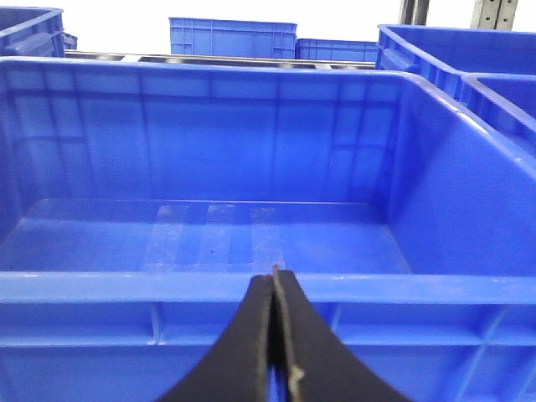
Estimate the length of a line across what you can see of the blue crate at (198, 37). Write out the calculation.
Real size ≈ 42.4 cm
Edge pixels: (171, 35), (295, 41)
Apparent size = √((295 − 171)² + (41 − 35)²) = 124 px
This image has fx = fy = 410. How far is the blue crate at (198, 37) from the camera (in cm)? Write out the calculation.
Distance = focal length × real size / apparent size = 410 × 42.4 / 124 = 140.2 cm
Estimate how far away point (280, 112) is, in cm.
43.8
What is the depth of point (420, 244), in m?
0.384
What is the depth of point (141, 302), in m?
0.148
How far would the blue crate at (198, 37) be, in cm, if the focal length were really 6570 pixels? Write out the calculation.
Distance = focal length × real size / apparent size = 6570 × 42.4 / 124 = 2246.5 cm
